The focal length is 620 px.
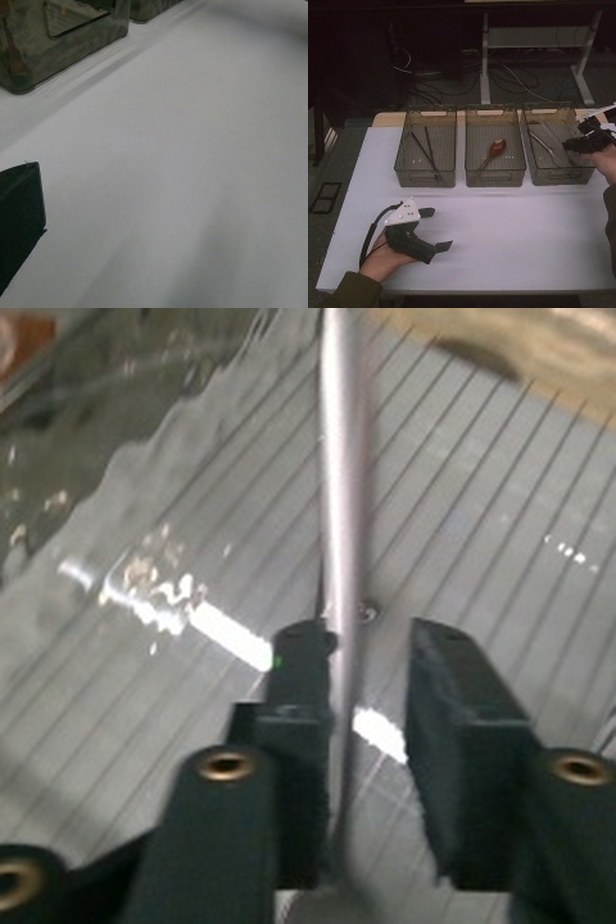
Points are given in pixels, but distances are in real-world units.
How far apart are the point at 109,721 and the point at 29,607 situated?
0.045m

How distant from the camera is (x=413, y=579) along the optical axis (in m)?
0.192

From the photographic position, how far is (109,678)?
17.8 centimetres

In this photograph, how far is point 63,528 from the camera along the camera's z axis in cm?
19.6

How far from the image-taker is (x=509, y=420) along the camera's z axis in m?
0.220

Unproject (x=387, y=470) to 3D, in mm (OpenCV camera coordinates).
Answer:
(27, -49, 210)

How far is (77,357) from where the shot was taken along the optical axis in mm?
168

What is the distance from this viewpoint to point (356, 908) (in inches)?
5.97

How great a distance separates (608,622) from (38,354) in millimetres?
176

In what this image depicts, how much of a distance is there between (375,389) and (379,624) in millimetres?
94

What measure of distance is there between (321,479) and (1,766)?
0.428 feet

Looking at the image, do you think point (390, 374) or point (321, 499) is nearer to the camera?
point (321, 499)

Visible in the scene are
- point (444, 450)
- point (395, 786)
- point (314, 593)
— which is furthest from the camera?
point (444, 450)

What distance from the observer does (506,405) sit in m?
0.223

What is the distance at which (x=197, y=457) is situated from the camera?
0.689 feet

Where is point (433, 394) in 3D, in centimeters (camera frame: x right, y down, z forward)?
(4.5, -8.0, 22.5)

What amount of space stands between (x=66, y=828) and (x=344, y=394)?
0.168 m

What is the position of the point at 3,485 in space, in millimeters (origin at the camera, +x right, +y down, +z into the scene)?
(-85, -36, 172)

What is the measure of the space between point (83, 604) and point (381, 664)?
91 millimetres

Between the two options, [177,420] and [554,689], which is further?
[177,420]

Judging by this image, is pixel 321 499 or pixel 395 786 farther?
pixel 321 499

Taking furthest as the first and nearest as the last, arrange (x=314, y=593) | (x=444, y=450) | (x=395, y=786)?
(x=444, y=450) → (x=314, y=593) → (x=395, y=786)

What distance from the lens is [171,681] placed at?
0.583ft
